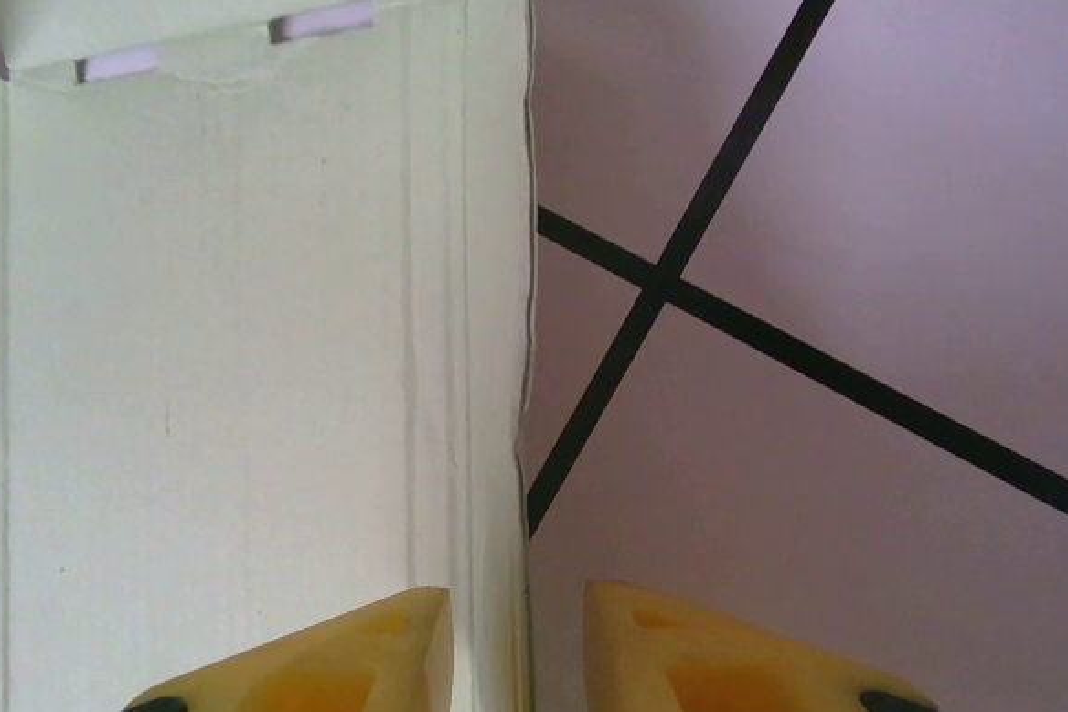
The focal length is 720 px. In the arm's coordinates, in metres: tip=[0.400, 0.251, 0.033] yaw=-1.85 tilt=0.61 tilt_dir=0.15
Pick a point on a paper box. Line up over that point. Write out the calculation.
Paper box: pixel (222, 251)
Going straight down, the gripper lands at: (551, 586)
Error right in the picture: about -0.058 m
Error up in the picture: about 0.056 m
Picture right, in the arm's axes = (cos(yaw), sin(yaw)) = (cos(-1.85), sin(-1.85)) = (-0.276, -0.961)
Picture up, in the arm's axes = (-sin(yaw), cos(yaw)) = (0.961, -0.276)
Move = error right * picture right + error up * picture up = -0.058 * (-0.276, -0.961) + 0.056 * (0.961, -0.276) = (0.070, 0.040) m
New position = tip + move = (0.400, 0.251) + (0.070, 0.040) = (0.470, 0.291) m
Distance to move = sqrt(0.070^2 + 0.040^2) = 0.081 m
Lined up to begin with (within 0.02 m)? 0.081 >= 0.02, so no
